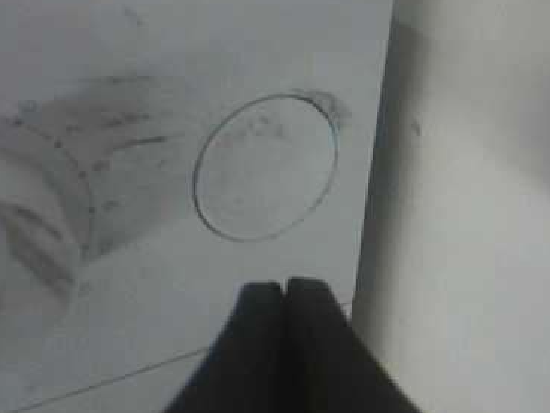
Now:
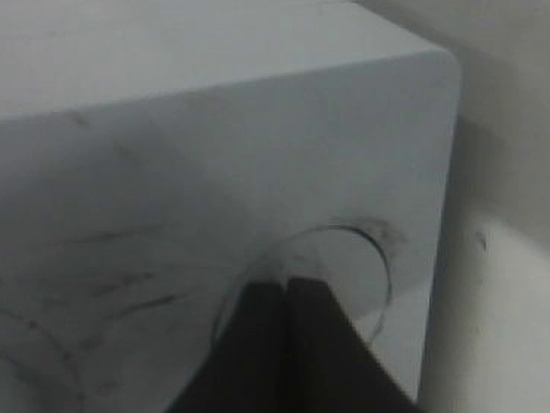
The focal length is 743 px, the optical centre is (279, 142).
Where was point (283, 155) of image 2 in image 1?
[252, 30]
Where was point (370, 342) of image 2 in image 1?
[321, 198]
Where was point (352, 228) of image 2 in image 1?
[307, 99]
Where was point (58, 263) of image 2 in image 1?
[78, 97]
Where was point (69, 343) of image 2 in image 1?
[84, 163]
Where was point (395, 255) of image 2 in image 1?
[342, 127]
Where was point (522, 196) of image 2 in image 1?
[446, 85]
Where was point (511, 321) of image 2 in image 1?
[436, 190]
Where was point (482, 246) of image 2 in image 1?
[416, 134]
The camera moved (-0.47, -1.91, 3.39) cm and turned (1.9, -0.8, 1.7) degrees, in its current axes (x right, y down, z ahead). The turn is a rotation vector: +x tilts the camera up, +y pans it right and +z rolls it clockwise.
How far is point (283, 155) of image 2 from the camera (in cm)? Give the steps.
Same point in image 1: (252, 30)
Lens distortion: small
With the camera's turn undone = (252, 30) rotated by (-1.9, 0.8, -1.7) degrees = (260, 56)
Shift in y = 56 - 155 = -99 px
Pixels from centre = 56 - 142 = -86 px
Depth = (focal length · move down - pixels from centre · move ahead) / shift = (743 · (-1.91) - (-86) · 3.39) / (-99) = (-1419.13 - (-291.54)) / (-99) = -1127.59 / (-99) = 11.4 cm
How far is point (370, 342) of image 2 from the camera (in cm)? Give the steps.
Same point in image 1: (321, 198)
Lens distortion: small
With the camera's turn undone = (321, 198) rotated by (-1.9, 0.8, -1.7) degrees = (334, 221)
Shift in y = 221 - 342 = -121 px
Pixels from centre = 221 - 142 = 79 px
Depth = (focal length · move down - pixels from centre · move ahead) / shift = (743 · (-1.91) - 79 · 3.39) / (-121) = (-1419.13 - 267.81) / (-121) = -1686.94 / (-121) = 13.9 cm
